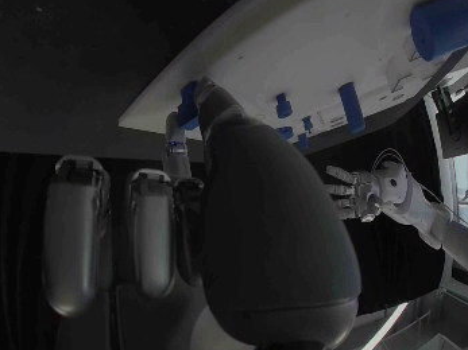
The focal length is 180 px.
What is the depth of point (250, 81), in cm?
11.8
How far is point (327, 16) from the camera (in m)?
0.070
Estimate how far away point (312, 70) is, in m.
0.114
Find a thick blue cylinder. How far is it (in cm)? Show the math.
Pixel: (348, 96)
Opposite edges: (345, 85), (358, 130)
Apparent size = √((358 − 345)² + (130 − 85)²) = 47 px
True size ≈ 3.6 cm
Depth = focal length × true size ÷ apparent size = 180 × 3.6 ÷ 47 = 13.8 cm
